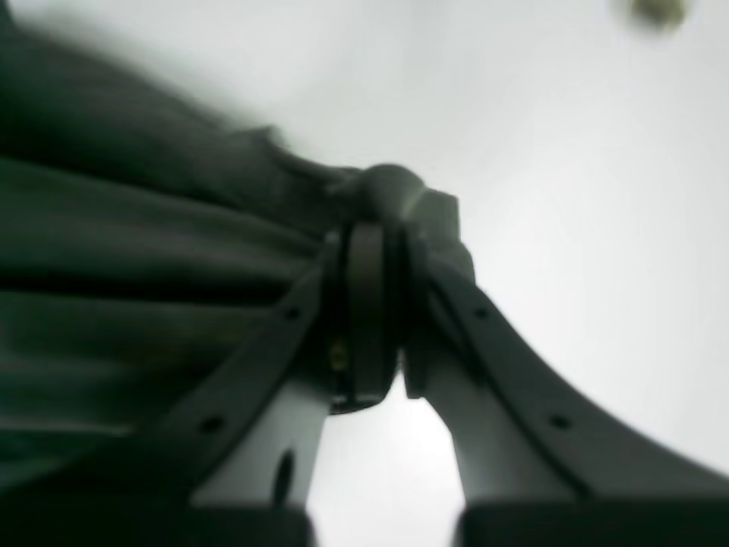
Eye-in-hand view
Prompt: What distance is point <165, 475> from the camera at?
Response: 5.1 centimeters

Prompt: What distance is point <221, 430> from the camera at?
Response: 5.8 centimeters

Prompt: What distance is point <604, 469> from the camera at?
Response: 4.9 centimeters

